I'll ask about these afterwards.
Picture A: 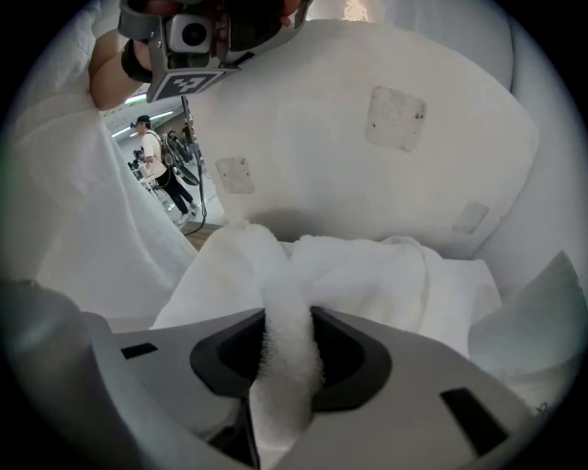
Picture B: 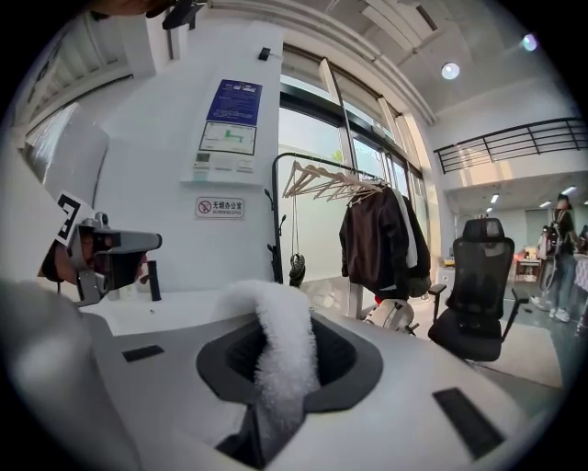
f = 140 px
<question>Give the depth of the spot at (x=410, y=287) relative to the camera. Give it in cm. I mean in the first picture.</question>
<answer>11.2</answer>
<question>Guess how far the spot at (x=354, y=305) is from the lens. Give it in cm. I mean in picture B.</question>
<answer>133.2</answer>
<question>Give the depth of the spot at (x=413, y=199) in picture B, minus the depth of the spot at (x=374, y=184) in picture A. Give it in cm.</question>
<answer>203.2</answer>
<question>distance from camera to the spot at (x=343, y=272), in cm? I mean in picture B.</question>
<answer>119.8</answer>
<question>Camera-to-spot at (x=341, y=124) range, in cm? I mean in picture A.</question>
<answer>10.9</answer>
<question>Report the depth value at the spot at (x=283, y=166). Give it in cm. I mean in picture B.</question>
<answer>78.0</answer>
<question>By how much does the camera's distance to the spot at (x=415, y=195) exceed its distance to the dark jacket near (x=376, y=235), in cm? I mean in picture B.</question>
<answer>145.2</answer>
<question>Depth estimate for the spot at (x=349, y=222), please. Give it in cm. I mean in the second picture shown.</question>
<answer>111.0</answer>
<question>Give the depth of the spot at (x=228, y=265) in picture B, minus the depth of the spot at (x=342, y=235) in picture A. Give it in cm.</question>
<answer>46.7</answer>
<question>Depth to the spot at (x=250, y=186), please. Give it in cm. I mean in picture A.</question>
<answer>18.6</answer>
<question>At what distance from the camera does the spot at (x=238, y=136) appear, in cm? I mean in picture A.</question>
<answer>14.1</answer>
